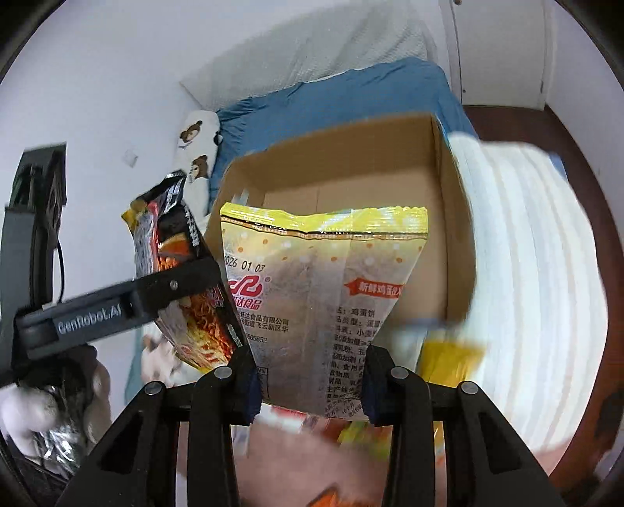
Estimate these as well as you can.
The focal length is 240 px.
(1) What distance is the spot at pixel 289,234 from the camera at?
(A) 192 millimetres
(B) 95 millimetres
(C) 135 millimetres
Solution: B
(2) What distance is the spot at pixel 350,74 from the camera at?
(A) 1676 millimetres
(B) 1000 millimetres
Solution: B
(3) What distance is the spot at pixel 317,226 from the camera at?
(A) 52 millimetres
(B) 92 millimetres
Solution: B
(4) What distance is the spot at pixel 106,237 from the camera at?
(A) 822 millimetres
(B) 376 millimetres
Solution: A
